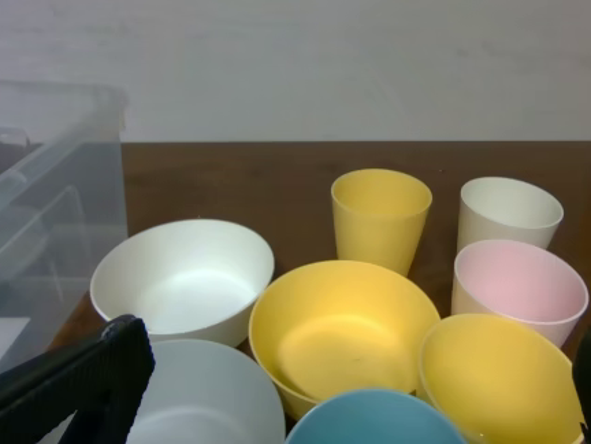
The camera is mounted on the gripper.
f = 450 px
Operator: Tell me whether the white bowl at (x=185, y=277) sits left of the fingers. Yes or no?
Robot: yes
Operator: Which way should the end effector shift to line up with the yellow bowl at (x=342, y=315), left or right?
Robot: left
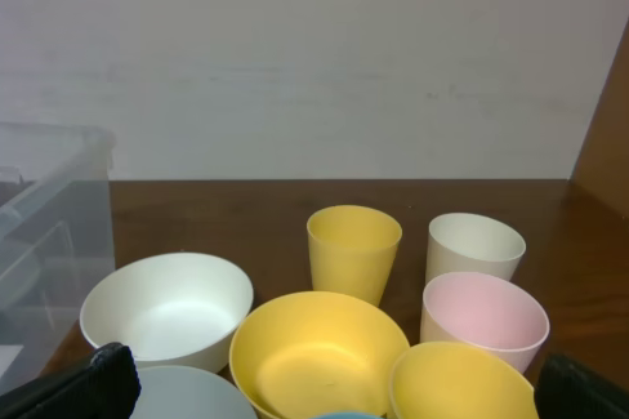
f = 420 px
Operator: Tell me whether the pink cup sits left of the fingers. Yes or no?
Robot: no
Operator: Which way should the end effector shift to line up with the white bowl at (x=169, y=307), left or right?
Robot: left
